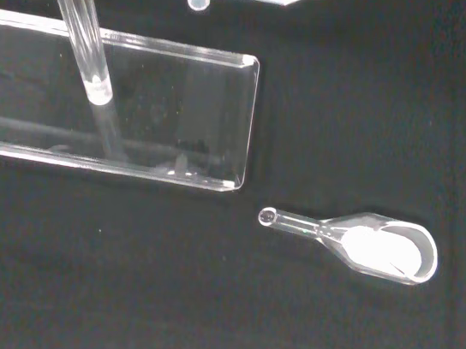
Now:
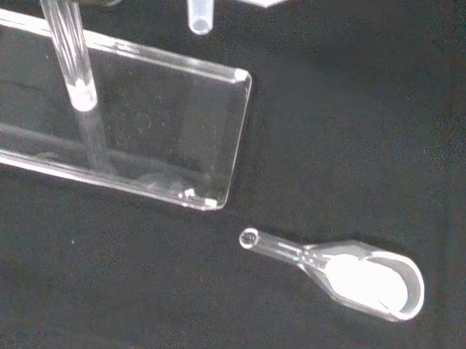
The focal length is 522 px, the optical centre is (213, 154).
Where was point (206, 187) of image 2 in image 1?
[223, 170]
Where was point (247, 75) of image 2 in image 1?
[255, 60]
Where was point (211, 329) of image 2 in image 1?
[237, 304]
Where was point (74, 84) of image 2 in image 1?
[90, 80]
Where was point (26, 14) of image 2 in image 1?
[38, 15]
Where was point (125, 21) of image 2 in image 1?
[133, 15]
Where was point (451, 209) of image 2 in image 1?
[458, 176]
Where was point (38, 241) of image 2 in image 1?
[68, 231]
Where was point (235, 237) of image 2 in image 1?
[254, 216]
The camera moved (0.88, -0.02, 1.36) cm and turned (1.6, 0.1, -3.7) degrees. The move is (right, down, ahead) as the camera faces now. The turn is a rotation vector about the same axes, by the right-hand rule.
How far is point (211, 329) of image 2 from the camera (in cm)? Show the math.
In image 1: (237, 304)
Lens distortion: small
Without the rotation = (237, 304) rotated by (-1.6, -0.1, 3.7) degrees = (226, 321)
Parallax in x = 226 - 211 = 15 px
Pixels from centre = 226 - 213 = 13 px
Depth = (focal length × move right - pixels from centre × move ahead) / parallax = (522 × 0.88 - 13 × 1.36) / 15 = (459.36 - 17.68) / 15 = 441.68 / 15 = 29.4 cm
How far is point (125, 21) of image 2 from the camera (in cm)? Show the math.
In image 1: (133, 15)
Lens distortion: small
Without the rotation = (133, 15) rotated by (-1.6, -0.1, 3.7) degrees = (141, 26)
Parallax in x = 141 - 125 = 16 px
Pixels from centre = 141 - 213 = -72 px
Depth = (focal length × move right - pixels from centre × move ahead) / parallax = (522 × 0.88 - (-72) × 1.36) / 16 = (459.36 - (-97.92)) / 16 = 557.28 / 16 = 34.8 cm
